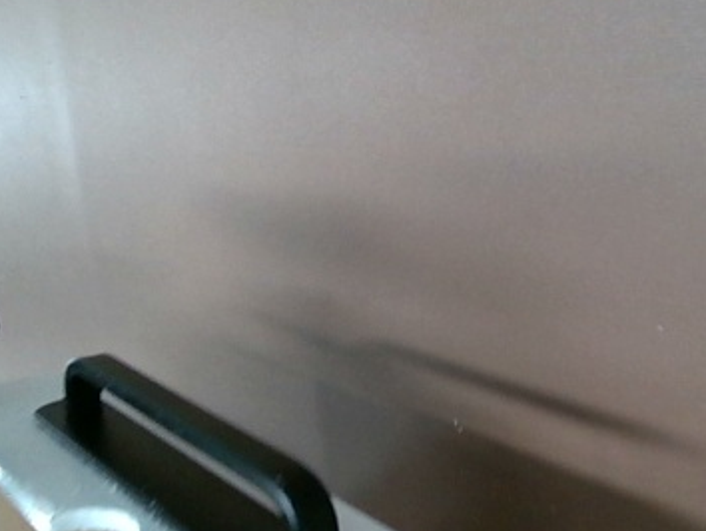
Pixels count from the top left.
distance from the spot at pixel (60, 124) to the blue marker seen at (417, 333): blue marker not found
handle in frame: yes
